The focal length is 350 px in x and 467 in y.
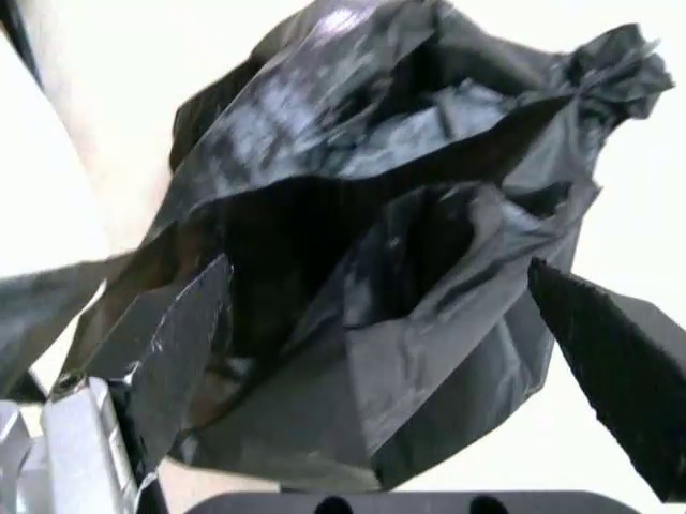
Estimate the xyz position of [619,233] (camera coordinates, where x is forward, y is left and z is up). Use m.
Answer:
(0.289, -0.237, 0.015)

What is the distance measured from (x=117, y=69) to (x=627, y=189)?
536 millimetres

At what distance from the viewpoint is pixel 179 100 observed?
0.39 metres

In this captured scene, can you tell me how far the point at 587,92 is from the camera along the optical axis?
270 millimetres

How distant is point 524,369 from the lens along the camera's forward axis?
29.4cm

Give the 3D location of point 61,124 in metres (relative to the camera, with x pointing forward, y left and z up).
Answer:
(0.432, 0.346, 0.124)

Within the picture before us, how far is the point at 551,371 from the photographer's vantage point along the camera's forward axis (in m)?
0.30

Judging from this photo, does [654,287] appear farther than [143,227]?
No

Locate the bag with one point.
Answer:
(364, 224)

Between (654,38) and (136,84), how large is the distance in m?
0.51

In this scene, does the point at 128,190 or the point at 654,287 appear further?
the point at 128,190

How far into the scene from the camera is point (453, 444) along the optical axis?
29.7cm

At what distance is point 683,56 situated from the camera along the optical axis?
27.7cm

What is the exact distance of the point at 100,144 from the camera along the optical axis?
418 mm

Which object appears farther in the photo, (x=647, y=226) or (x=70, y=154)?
(x=70, y=154)

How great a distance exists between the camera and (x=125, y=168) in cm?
40.9

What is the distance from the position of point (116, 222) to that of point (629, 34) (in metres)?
0.52

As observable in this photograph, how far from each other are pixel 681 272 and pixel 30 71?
28.38 inches
